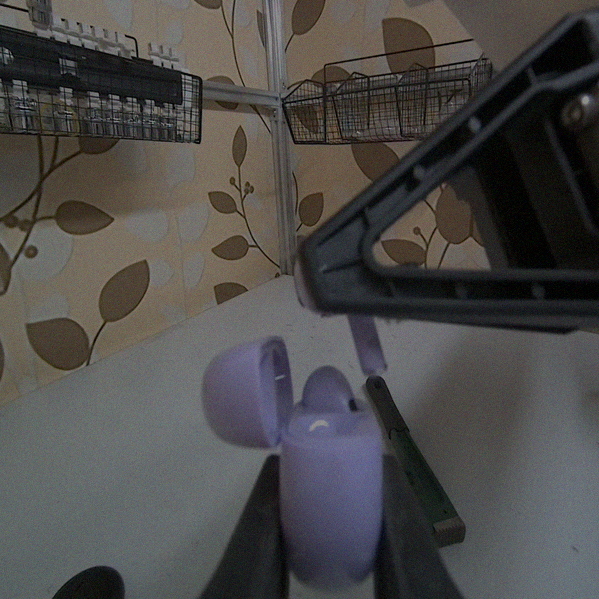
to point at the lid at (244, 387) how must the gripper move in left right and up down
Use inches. Left 0.7 inches, up 1.3 inches.
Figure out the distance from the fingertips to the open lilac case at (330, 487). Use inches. 1.3 inches.
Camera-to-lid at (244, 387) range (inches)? 3.0 inches.
